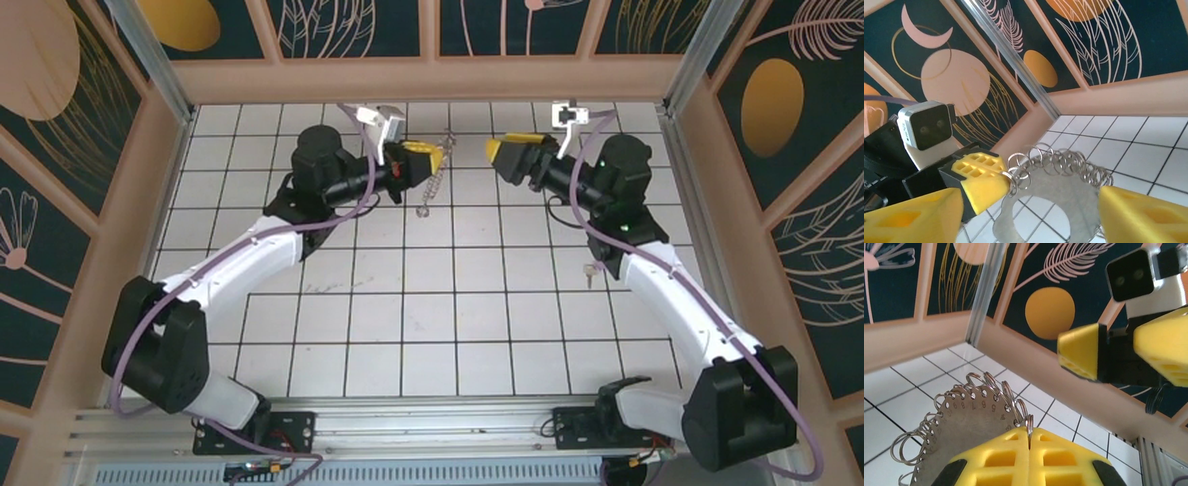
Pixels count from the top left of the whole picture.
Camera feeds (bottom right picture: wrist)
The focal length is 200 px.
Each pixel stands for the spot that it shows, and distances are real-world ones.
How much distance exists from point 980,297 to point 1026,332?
21.6 centimetres

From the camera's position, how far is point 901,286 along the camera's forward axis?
0.47 m

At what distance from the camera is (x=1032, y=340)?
745mm

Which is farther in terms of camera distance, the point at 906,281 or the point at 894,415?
the point at 906,281

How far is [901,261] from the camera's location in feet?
1.44

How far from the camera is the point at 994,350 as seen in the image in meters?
0.82

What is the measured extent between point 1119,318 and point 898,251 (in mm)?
594

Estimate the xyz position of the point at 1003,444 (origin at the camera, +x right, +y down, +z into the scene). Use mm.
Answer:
(-8, 29, 74)

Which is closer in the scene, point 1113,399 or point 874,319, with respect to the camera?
point 874,319

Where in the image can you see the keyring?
(937, 414)

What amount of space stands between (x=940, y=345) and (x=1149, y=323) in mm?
680

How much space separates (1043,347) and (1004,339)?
0.523ft

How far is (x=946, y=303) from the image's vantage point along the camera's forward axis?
0.63 meters

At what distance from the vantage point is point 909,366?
54.5 centimetres

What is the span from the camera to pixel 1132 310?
197mm

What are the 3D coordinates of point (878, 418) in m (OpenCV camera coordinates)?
(-0.290, 0.104, 0.394)

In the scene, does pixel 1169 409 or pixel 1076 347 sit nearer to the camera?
pixel 1076 347

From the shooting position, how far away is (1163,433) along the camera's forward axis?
652 millimetres
